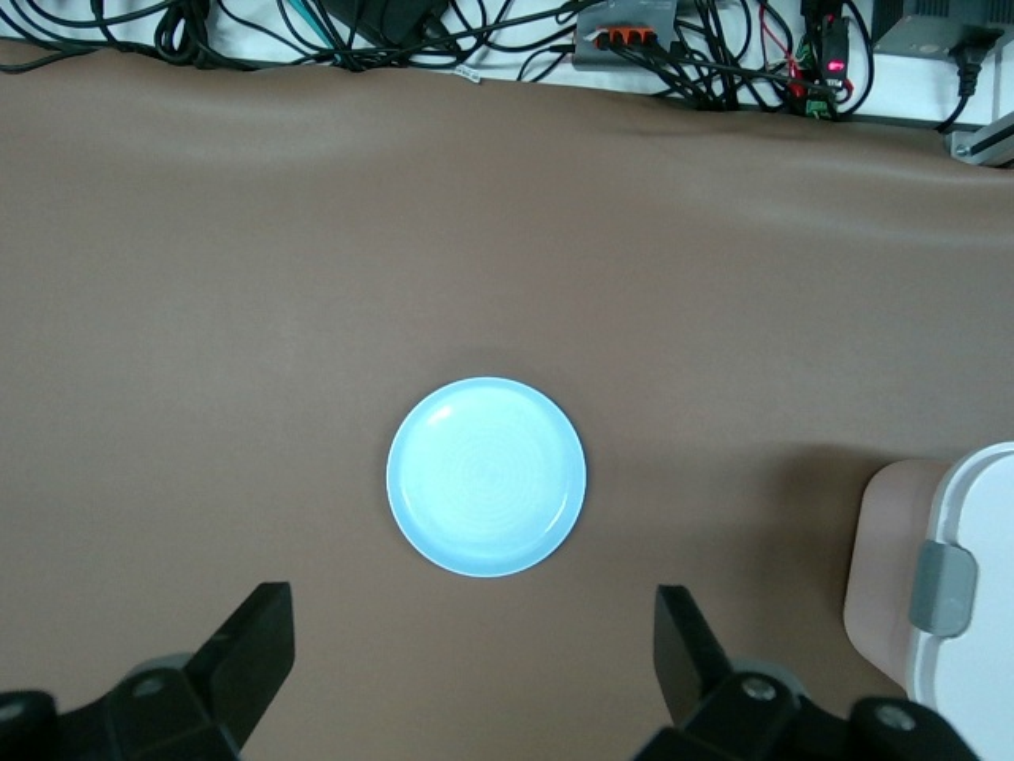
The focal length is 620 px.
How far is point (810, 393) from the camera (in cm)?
60.4
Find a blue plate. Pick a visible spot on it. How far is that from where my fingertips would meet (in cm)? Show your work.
Where the fingertips would meet: at (473, 619), depth ~ 16.4 cm
Blue plate: at (487, 478), depth ~ 58.5 cm
Ahead = object depth - fingertip depth = 58.5 - 16.4 = 42.1 cm
Right of the fingertips ~ -1.3 cm
Down from the fingertips ~ 2.4 cm
Total distance = sqrt(ahead**2 + right**2 + down**2) = sqrt(42.1**2 + (-1.3)**2 + 2.4**2) = 42.2 cm
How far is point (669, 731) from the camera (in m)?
0.09
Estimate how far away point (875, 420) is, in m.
0.60
